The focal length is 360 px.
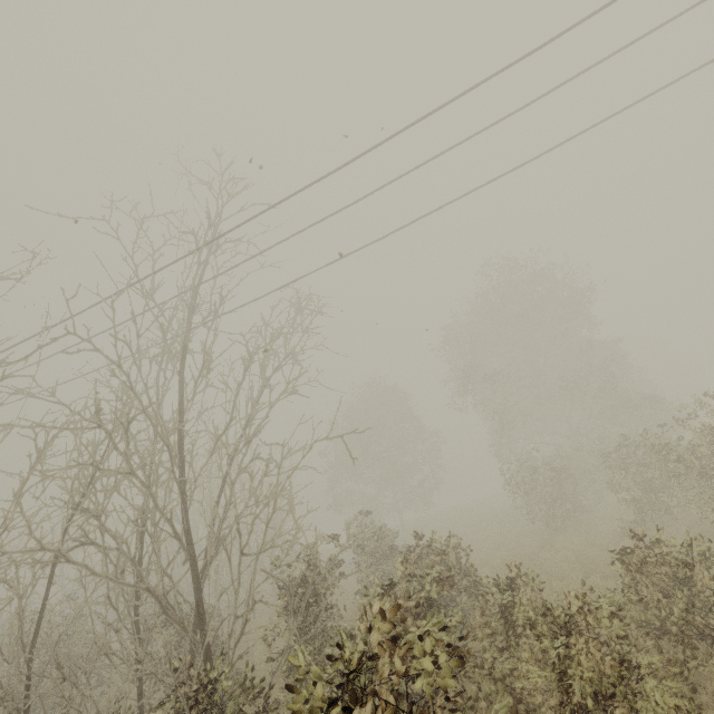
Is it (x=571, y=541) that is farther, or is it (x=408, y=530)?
(x=408, y=530)

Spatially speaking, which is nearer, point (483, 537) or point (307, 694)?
point (307, 694)

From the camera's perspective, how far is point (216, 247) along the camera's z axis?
9.61m

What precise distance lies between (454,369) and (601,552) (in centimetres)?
1901

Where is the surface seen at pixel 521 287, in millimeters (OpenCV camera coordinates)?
(11941, -5060, 25906)

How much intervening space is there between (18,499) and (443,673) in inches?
262

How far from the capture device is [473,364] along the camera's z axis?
2602cm

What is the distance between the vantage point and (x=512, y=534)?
18.8m

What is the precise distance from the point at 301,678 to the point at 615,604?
5.75 meters

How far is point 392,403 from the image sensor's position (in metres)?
34.5

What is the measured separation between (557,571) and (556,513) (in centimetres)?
744

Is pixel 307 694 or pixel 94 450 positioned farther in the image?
pixel 94 450

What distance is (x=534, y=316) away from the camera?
81.6 feet

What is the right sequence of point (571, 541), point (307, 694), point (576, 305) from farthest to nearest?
1. point (576, 305)
2. point (571, 541)
3. point (307, 694)

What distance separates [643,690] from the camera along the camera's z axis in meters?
4.10

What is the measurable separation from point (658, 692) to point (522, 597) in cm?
258

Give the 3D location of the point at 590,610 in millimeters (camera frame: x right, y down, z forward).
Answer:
(3276, 3557, 5004)

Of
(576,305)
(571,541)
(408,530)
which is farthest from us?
(408,530)

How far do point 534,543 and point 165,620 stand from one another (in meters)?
14.9

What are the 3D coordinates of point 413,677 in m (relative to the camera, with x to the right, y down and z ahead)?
(0.60, 3.41, 3.80)

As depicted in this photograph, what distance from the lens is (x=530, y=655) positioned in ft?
16.8

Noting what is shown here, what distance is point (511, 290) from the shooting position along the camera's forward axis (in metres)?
25.4
